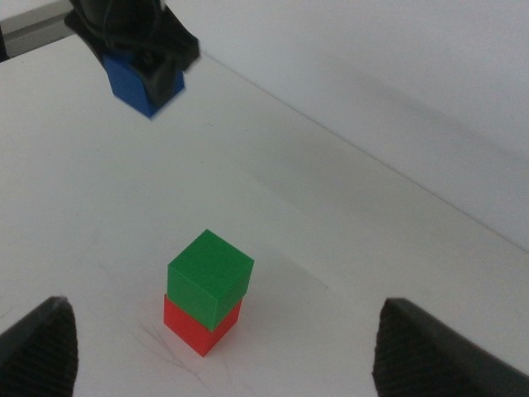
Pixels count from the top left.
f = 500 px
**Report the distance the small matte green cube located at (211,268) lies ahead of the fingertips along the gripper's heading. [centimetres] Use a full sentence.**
In the gripper's forward direction, the gap from the tips to the small matte green cube located at (211,268) measures 24.1 cm.

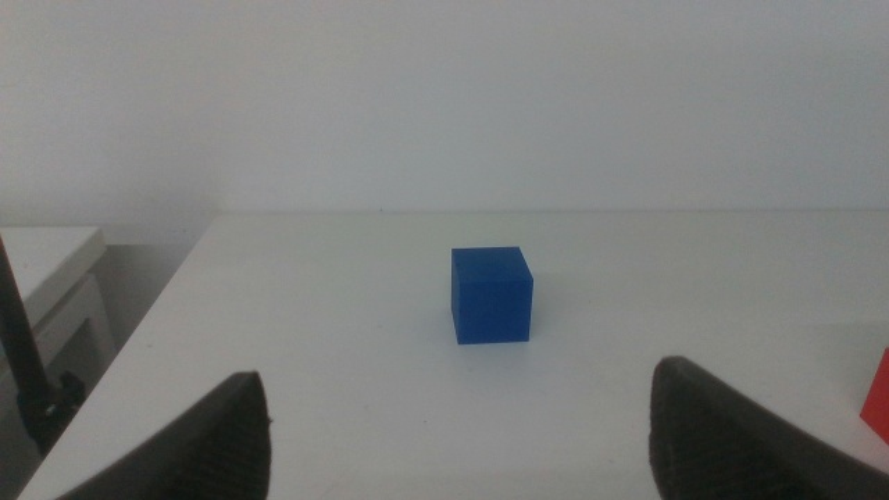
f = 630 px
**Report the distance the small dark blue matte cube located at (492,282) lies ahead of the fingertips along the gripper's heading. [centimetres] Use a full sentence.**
In the gripper's forward direction, the gap from the tips to the small dark blue matte cube located at (492,282) measures 27.3 cm.

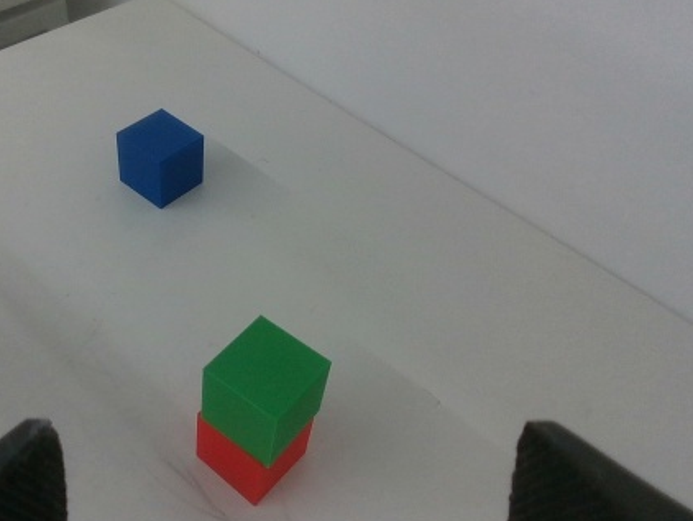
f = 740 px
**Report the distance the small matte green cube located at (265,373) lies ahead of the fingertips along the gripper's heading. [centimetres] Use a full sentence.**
In the gripper's forward direction, the gap from the tips to the small matte green cube located at (265,373) measures 24.3 cm.

